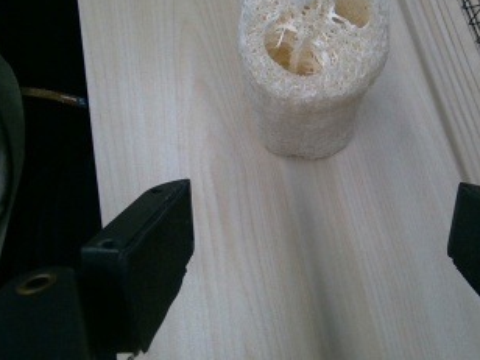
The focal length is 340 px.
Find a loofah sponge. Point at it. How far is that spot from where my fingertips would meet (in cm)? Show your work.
Where the fingertips would meet: pixel (314, 192), depth ≈ 11.2 cm
Loofah sponge: pixel (312, 35), depth ≈ 12.6 cm
Ahead = object depth - fingertip depth = 12.6 - 11.2 = 1.4 cm
Right of the fingertips ≈ 0.0 cm
Down from the fingertips ≈ -5.8 cm
Straight-line distance = sqrt(ahead^2 + right^2 + down^2) = sqrt(1.4^2 + 0.0^2 + (-5.8)^2) = 6.0 cm
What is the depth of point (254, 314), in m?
0.179
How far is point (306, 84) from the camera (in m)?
0.124
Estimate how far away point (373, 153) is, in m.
0.197
